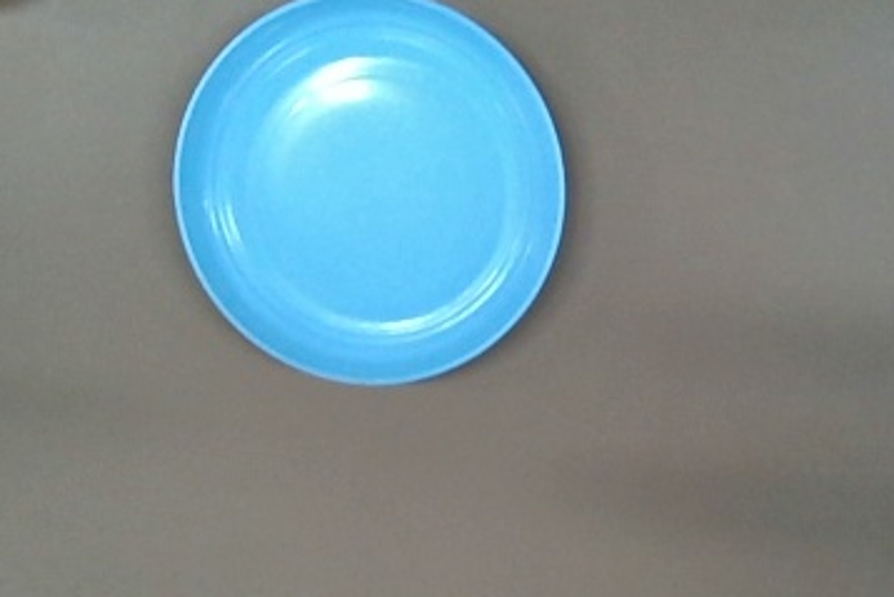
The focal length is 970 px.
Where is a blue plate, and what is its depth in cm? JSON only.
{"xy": [368, 176], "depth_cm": 50.7}
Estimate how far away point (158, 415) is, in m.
0.549
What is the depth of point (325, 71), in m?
0.492
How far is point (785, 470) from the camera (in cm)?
54.8
